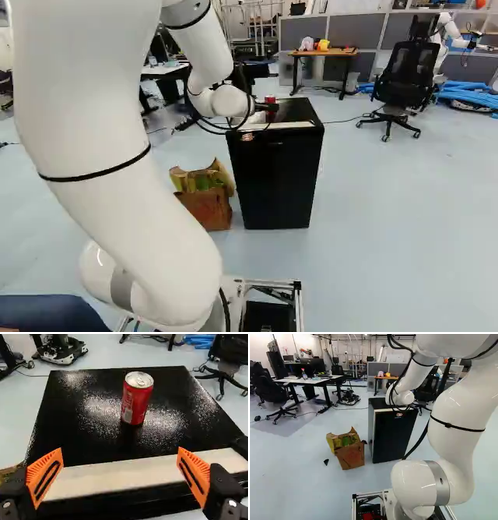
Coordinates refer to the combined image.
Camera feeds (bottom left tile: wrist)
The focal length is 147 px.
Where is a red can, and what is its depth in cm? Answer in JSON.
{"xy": [137, 398], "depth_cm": 27.8}
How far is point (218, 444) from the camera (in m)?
0.308
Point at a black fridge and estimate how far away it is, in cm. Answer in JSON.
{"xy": [76, 417], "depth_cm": 34.2}
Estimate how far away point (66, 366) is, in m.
2.018
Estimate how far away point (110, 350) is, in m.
2.414
